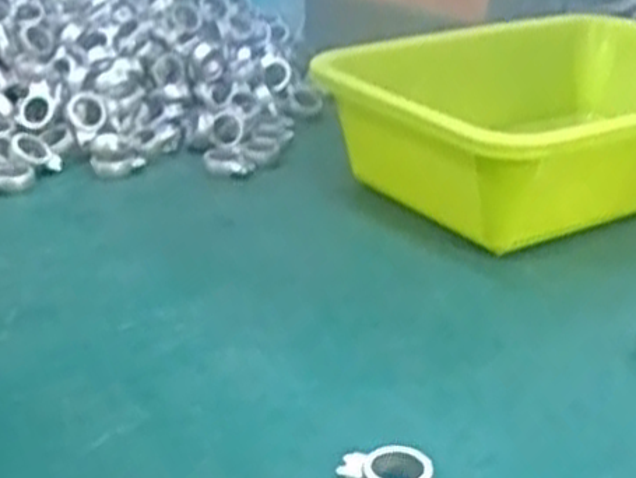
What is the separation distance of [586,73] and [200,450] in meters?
0.466

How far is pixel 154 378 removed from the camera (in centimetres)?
45.3

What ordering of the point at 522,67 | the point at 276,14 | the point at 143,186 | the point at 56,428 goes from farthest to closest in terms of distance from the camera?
the point at 276,14 → the point at 522,67 → the point at 143,186 → the point at 56,428

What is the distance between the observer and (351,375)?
0.452 metres

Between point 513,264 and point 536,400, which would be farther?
point 513,264

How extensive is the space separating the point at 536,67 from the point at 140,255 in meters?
0.325

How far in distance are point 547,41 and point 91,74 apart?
1.030ft

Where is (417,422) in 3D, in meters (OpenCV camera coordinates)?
(0.040, 0.074, 0.419)

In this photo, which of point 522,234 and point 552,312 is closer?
point 552,312

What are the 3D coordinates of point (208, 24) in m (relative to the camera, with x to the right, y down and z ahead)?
(-0.083, -0.164, 0.805)

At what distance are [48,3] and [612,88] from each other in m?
0.417

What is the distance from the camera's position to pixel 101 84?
0.712 metres

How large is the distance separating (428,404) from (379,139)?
229 millimetres

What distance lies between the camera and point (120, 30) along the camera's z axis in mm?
758

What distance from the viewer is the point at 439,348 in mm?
475

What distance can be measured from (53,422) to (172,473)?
59mm

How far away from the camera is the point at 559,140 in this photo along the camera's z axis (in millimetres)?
520

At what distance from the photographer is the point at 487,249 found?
1.867 ft

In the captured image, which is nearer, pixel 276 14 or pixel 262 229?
pixel 262 229

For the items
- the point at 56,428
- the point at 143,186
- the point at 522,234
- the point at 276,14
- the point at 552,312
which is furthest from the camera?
the point at 276,14

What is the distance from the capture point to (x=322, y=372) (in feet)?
1.479

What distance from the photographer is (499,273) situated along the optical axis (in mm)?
553

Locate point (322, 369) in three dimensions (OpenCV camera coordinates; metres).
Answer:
(0.002, 0.057, 0.453)
